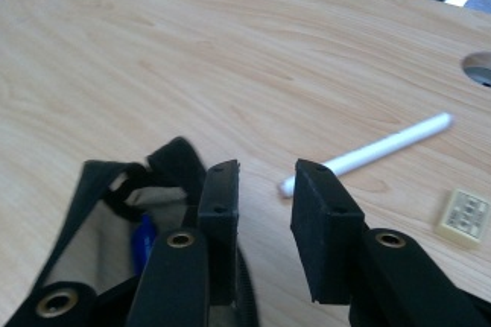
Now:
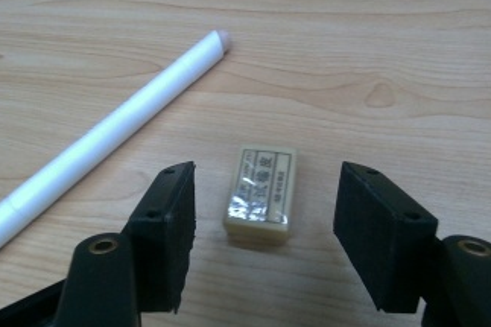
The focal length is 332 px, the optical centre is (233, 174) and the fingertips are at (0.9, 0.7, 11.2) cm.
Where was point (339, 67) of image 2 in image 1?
out of view
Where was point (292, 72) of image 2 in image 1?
[490, 155]
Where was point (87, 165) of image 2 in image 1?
[351, 167]
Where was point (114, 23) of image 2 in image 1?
[367, 81]
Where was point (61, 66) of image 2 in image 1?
[331, 98]
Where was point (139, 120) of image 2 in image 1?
[384, 153]
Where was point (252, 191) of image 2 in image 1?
[461, 215]
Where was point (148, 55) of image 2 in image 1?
[390, 111]
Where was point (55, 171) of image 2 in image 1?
[334, 165]
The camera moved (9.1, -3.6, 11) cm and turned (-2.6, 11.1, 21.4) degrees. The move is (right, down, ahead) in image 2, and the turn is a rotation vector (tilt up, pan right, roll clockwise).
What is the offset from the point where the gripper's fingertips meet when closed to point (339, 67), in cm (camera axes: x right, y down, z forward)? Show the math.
Same point in image 1: out of view, so can't triangulate
Estimated depth ≈ 15.4 cm
Right of the camera = (x - centre x) · depth / focal length = (339 - 233) · 15.4 / 332 = 4.9 cm
Down from the camera = (y - centre y) · depth / focal length = (67 - 174) · 15.4 / 332 = -5.0 cm
Offset = (right, down, depth) - fingertips = (4.9, -5.0, 15.4) - (0.9, 0.7, 11.2) = (4.0, -5.7, 4.2) cm
Is that point where the fingertips would close? no
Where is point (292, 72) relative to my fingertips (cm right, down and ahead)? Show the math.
Same point in image 1: (490, 155)
Lens distortion: small
Corrected for the turn = (490, 155) rotated by (2.6, -11.1, -21.4) degrees = (379, 71)
Disparity in x = 379 - 292 = 87 px
Pixels from centre = 379 - 233 = 146 px
Depth = (focal length · move right - pixels from centre · move ahead) / disparity = (332 · 9.1 - 146 · 11) / 87 = (3021.2 - 1606) / 87 = 1415.2 / 87 = 16.3 cm
Right of the camera = (x - centre x) · depth / focal length = (292 - 233) · 16.3 / 332 = 2.9 cm
Down from the camera = (y - centre y) · depth / focal length = (72 - 174) · 16.3 / 332 = -5.0 cm
Offset = (right, down, depth) - fingertips = (2.9, -5.0, 16.3) - (0.9, 0.7, 11.2) = (2.0, -5.7, 5.1) cm
Is that point where the fingertips would close? no
